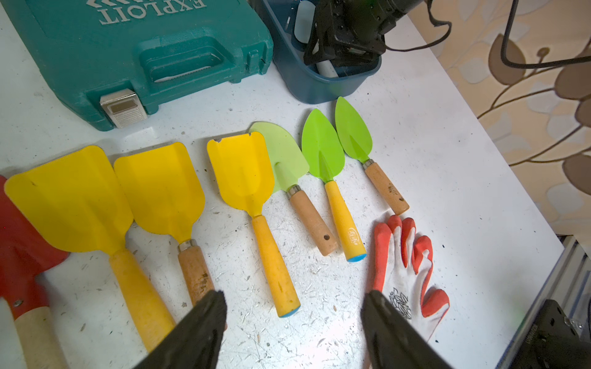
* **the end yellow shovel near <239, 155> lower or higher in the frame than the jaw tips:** higher
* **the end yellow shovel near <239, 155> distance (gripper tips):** 0.196 metres
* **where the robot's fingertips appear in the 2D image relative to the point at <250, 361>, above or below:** above
